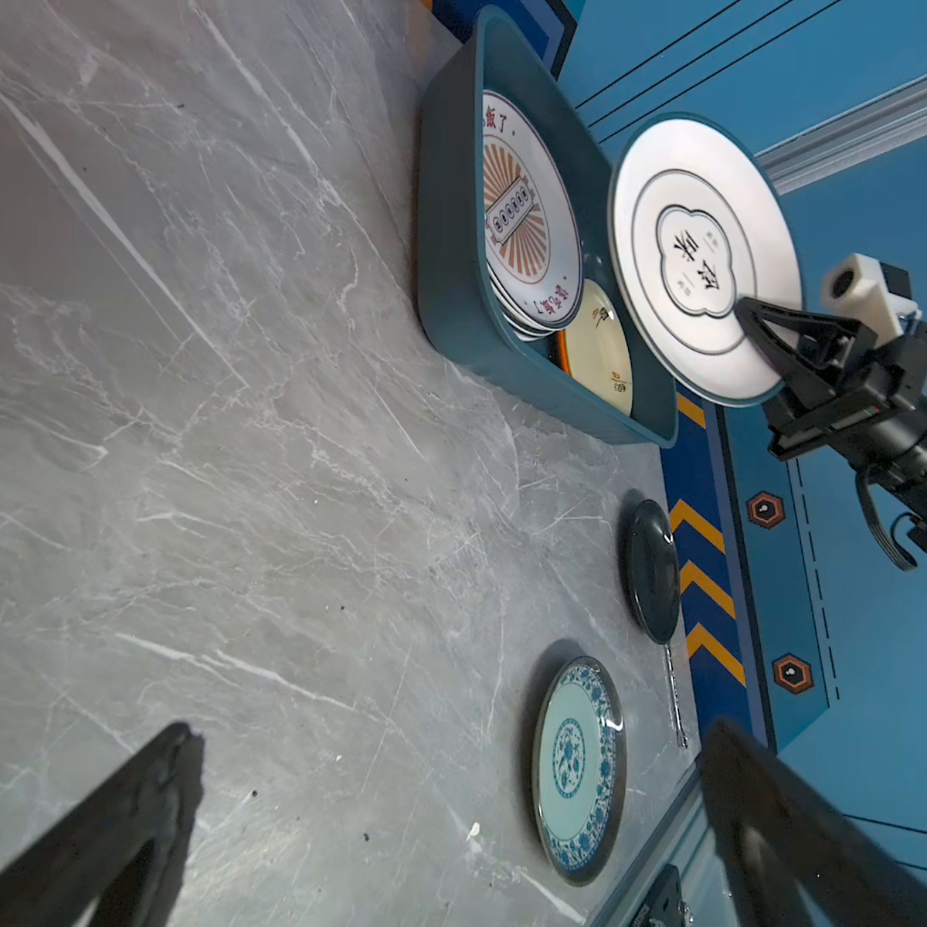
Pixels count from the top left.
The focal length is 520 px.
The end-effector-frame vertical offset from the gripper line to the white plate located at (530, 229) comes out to 5.1 cm up.
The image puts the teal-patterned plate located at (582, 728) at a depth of 45.0 cm.
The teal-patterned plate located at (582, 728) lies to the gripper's right.
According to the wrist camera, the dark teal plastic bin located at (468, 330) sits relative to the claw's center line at 0.6 cm up.
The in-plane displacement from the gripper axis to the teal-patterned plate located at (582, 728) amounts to 11.6 cm right and 31.3 cm down.
